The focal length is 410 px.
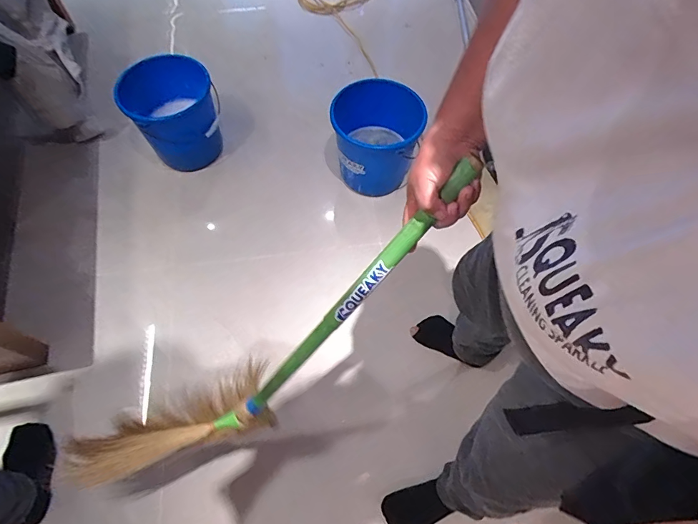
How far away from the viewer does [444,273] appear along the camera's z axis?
1227 mm

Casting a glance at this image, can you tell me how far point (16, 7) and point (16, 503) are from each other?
121.7cm

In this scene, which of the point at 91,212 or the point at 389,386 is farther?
the point at 91,212

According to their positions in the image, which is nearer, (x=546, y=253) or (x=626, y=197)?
(x=626, y=197)

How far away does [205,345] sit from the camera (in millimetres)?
1079

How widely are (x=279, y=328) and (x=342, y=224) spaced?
0.380 metres

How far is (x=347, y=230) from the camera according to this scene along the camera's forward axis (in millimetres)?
1293

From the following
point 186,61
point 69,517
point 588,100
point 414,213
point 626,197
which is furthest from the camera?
point 186,61

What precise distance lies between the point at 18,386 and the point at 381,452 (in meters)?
0.933

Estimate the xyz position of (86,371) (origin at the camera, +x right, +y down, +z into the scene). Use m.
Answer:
(-0.667, 0.277, 1.047)

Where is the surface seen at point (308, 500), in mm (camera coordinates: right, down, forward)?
(-91, 534, 925)

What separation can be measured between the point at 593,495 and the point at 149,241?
4.069 ft

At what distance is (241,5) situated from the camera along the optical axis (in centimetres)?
181.0

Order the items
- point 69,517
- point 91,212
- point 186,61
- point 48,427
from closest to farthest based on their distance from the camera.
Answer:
point 69,517, point 48,427, point 186,61, point 91,212

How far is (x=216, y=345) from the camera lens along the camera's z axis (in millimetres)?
1087

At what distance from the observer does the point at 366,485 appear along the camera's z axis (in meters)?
0.943

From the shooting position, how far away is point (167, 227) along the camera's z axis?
1326mm

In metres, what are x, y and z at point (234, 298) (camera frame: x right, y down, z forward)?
(-0.326, 0.102, 1.172)

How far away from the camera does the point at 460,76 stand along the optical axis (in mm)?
419

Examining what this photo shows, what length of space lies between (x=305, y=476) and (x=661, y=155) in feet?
3.179

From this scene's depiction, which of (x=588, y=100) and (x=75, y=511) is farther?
(x=75, y=511)

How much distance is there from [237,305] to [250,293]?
2.08 inches

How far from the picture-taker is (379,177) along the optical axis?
4.242 ft
